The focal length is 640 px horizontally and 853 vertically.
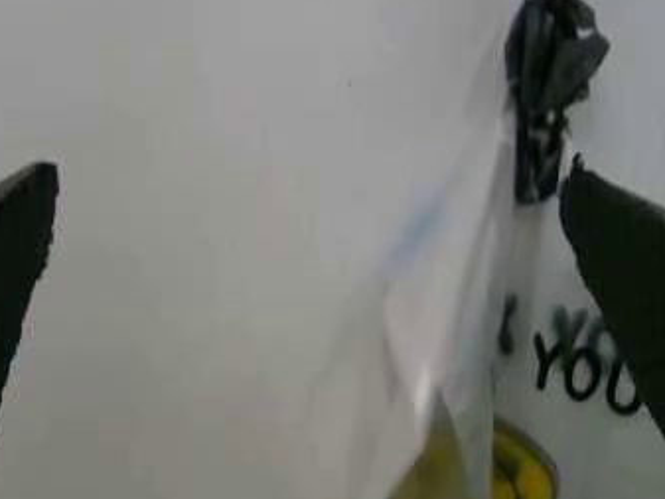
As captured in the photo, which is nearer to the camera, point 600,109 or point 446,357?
point 446,357

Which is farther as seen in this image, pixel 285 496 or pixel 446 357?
pixel 285 496

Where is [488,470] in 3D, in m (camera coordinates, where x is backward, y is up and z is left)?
(-0.398, -0.096, -0.090)

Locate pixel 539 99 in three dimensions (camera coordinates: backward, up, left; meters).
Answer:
(-0.442, 0.076, -0.137)

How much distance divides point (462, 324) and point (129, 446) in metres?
0.231

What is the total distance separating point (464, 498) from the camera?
1.324 feet

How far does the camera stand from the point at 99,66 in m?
0.388

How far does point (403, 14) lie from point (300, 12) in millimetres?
72

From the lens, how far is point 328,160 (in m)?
0.442

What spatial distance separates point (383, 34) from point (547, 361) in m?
0.210

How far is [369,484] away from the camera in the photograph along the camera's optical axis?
44.6 cm

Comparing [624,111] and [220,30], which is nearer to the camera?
[220,30]

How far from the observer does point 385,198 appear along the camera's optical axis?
45.9 cm

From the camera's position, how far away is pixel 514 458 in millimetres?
494

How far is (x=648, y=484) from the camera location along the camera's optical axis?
495 mm

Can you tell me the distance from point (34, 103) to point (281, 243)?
0.176m

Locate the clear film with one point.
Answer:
(427, 298)

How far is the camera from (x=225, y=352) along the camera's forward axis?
445 millimetres
